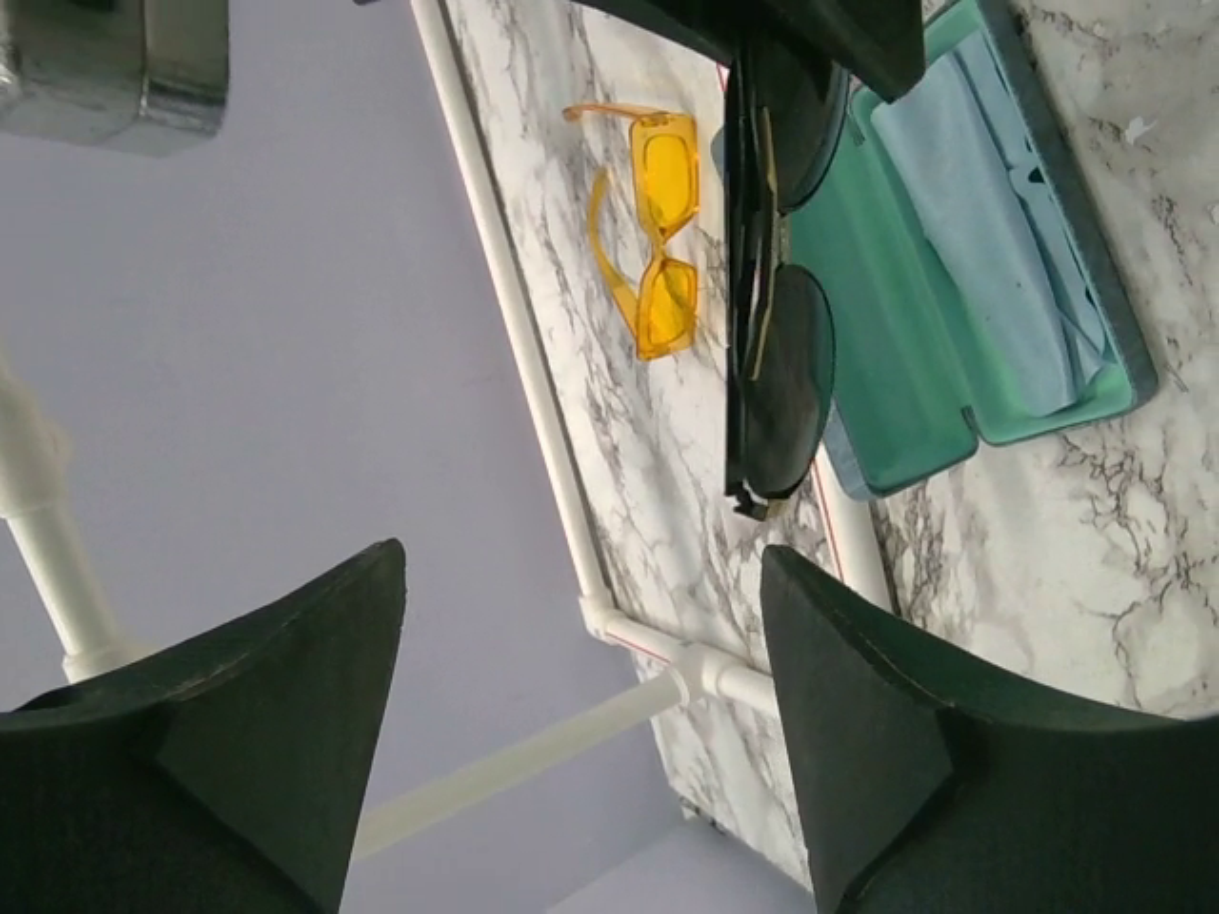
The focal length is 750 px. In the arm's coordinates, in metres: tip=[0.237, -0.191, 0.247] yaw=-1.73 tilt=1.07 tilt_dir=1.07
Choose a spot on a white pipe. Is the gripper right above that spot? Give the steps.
White pipe: pixel (404, 817)
Spot straight below the gripper: (1194, 332)
Gap right in the image ≈ -0.206 m
Gap up in the image ≈ -0.351 m
Image right, in the arm's axes = (cos(yaw), sin(yaw)) = (cos(-1.73), sin(-1.73)) = (-0.159, -0.987)
Image up, in the arm's axes = (-sin(yaw), cos(yaw)) = (0.987, -0.159)
Move = gap right × image right + gap up × image up = -0.206 × (-0.159, -0.987) + (-0.351) × (0.987, -0.159) = (-0.314, 0.259) m
Target = tip + move = (0.237, -0.191) + (-0.314, 0.259) = (-0.077, 0.068) m
Distance to move = √((-0.314)² + 0.259²) = 0.407 m
Lined up (within 0.02 m)? 0.407 ≥ 0.02, so no
